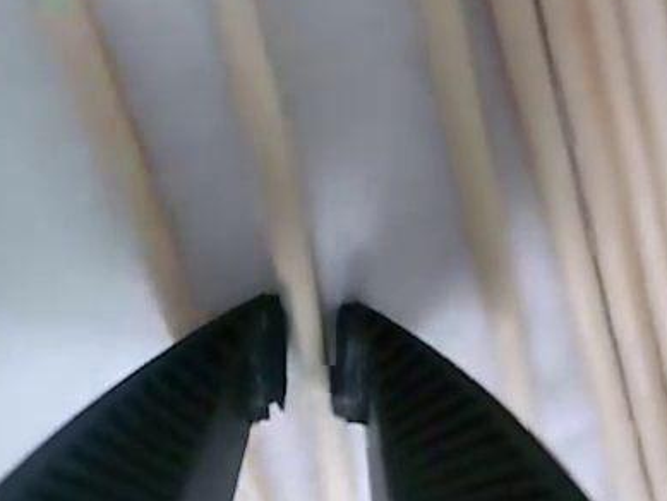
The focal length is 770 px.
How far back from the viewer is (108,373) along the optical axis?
14.7 cm

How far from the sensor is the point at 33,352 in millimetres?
142

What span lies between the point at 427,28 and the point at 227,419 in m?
0.072

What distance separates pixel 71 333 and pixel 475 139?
8.2 centimetres

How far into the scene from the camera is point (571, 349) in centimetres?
15.1

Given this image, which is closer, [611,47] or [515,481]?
[515,481]

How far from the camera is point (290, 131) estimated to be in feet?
0.441

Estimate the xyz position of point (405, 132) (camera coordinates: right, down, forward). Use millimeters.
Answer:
(13, -21, 138)

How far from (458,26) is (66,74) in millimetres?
66

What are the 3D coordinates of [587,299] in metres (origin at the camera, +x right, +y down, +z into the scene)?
(0.047, 0.009, 0.145)

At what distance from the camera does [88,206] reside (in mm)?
133

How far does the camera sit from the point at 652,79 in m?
0.137

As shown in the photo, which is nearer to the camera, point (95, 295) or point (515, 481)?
point (515, 481)

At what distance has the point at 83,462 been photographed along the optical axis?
0.317ft

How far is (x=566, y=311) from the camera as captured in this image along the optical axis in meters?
0.147

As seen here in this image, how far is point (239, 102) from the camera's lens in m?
0.130

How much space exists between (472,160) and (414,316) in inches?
1.24

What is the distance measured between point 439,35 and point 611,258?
5.3 centimetres

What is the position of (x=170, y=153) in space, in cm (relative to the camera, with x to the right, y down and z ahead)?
(-2.8, -1.7, 13.2)
